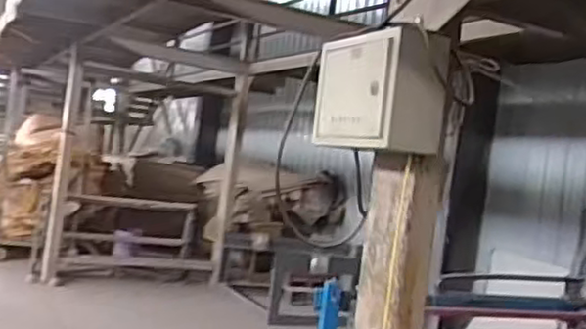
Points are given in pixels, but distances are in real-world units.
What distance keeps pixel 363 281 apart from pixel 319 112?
1.640 feet

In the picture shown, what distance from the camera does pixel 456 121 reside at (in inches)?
72.33

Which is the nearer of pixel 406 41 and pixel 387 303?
pixel 406 41

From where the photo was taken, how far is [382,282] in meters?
1.912

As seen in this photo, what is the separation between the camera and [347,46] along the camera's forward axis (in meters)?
1.923

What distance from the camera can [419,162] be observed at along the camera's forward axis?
184.0cm

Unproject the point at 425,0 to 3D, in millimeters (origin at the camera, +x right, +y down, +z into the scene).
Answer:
(344, -426, 1827)

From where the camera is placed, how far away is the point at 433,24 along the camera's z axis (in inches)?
71.07

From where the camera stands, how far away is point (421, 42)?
1.704 meters

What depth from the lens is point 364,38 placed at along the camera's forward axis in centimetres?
185.4

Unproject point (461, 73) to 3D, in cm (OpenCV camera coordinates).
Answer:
(43.9, -23.6, 183.2)

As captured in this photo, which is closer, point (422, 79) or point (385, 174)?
point (422, 79)

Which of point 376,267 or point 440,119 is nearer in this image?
point 440,119

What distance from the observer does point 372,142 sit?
1771mm

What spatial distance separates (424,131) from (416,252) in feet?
1.117

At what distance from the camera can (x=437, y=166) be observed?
1832 millimetres

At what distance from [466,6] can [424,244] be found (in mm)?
614

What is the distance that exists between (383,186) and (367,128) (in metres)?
0.255

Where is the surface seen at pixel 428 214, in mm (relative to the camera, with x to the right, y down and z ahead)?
(361, 133, 1867)

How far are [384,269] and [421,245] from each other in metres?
0.127

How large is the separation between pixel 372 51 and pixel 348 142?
0.825ft
